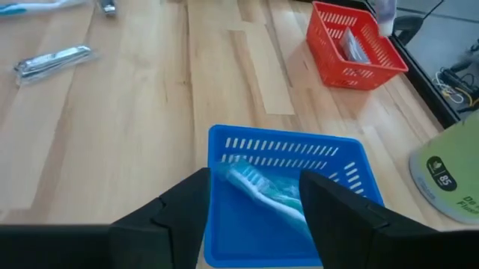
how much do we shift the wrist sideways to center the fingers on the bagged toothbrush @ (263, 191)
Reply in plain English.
With respect to the gripper tips, the lateral displacement of the bagged toothbrush @ (263, 191) is 12 mm to the right.
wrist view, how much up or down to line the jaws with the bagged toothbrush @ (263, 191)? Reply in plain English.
Measured in the wrist cam image, the bagged toothbrush @ (263, 191)'s vertical distance from the end effector's aim line is 65 mm down.
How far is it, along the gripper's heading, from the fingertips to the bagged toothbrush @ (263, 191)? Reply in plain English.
Along the gripper's pointing direction, the bagged toothbrush @ (263, 191) lies ahead of the fingertips by 87 mm.
